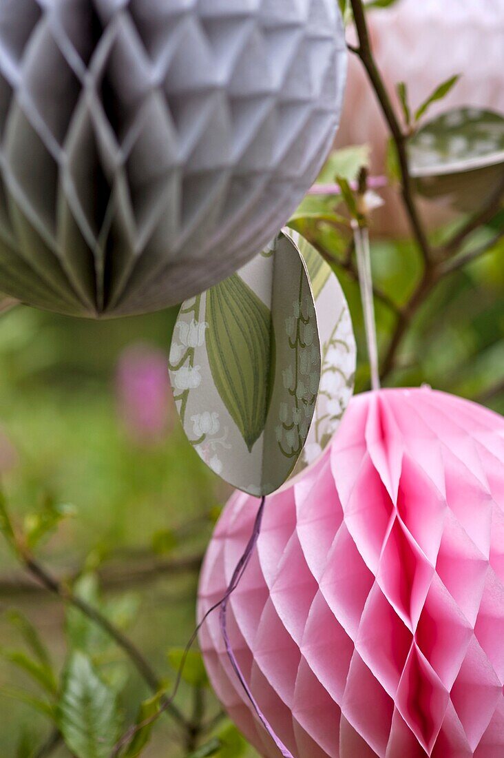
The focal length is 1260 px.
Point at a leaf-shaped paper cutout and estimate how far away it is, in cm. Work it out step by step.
Location: (249, 369)
Endpoints: (238, 486), (281, 234)
Apparent size = sqrt((281 - 238)^2 + (486 - 234)^2) = 256 px
True size: about 6.4 cm
Distance from the camera = focal length * true size / apparent size = 1260 * 6.4 / 256 = 31.5 cm
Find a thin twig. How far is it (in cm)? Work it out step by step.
Location: (106, 627)
Endpoints: (25, 554), (185, 719)
Apparent size = sqrt((185 - 25)^2 + (719 - 554)^2) = 230 px
True size: about 9.1 cm
Distance from the camera = focal length * true size / apparent size = 1260 * 9.1 / 230 = 49.9 cm
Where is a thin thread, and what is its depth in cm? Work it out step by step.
Location: (368, 298)
Endpoints: (355, 222), (376, 388)
Apparent size = sqrt((376 - 355)^2 + (388 - 222)^2) = 167 px
True size: about 5.1 cm
Distance from the camera = focal length * true size / apparent size = 1260 * 5.1 / 167 = 38.5 cm
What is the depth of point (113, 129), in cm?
25.7
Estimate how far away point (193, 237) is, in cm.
26.6
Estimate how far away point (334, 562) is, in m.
0.328
